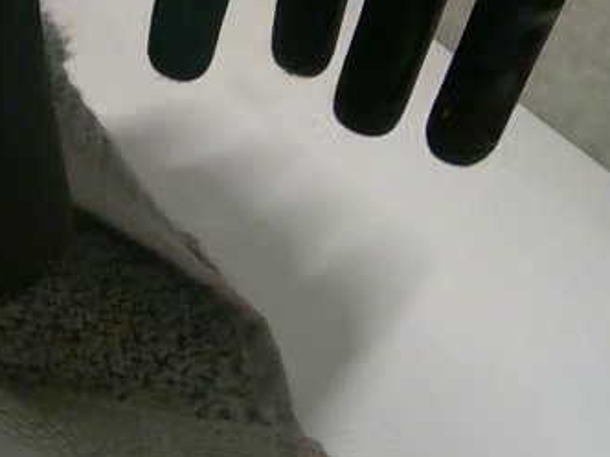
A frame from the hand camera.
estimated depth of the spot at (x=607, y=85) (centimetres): 53.7
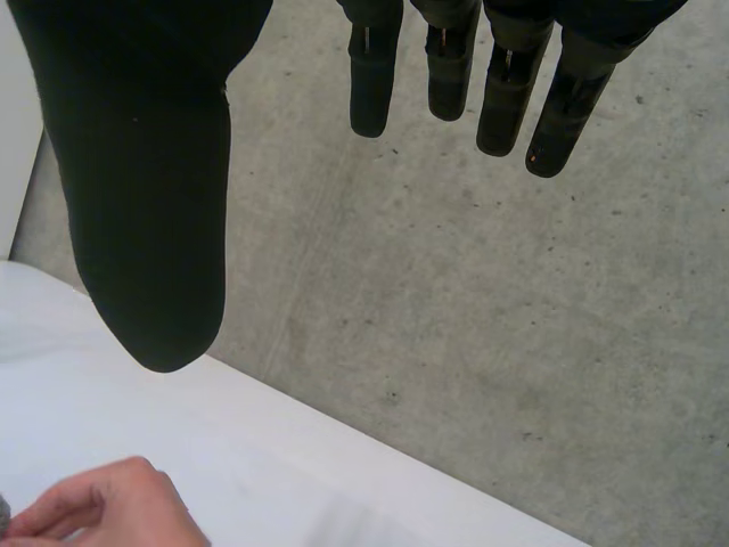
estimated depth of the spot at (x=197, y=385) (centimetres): 65.3
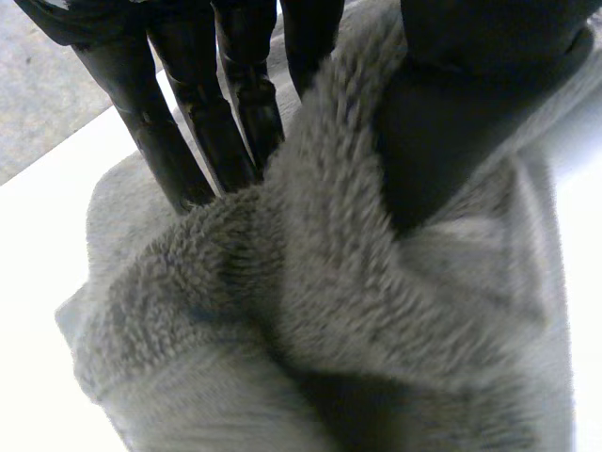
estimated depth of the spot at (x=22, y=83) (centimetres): 48.4
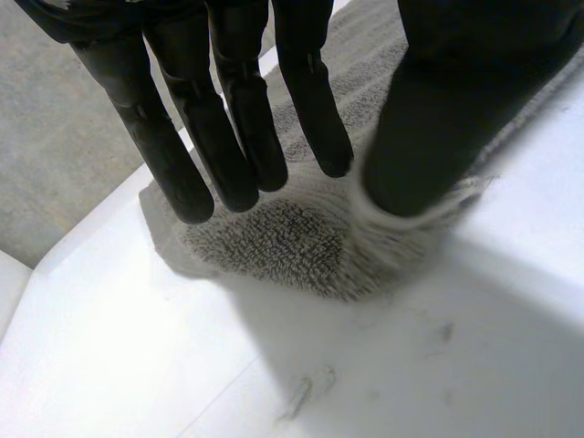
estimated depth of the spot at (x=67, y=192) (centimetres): 57.3
